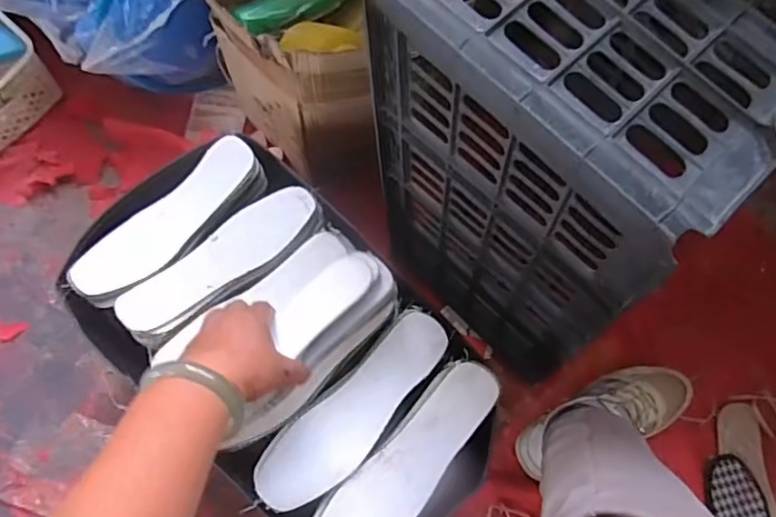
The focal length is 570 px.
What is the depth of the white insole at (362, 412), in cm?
56.3
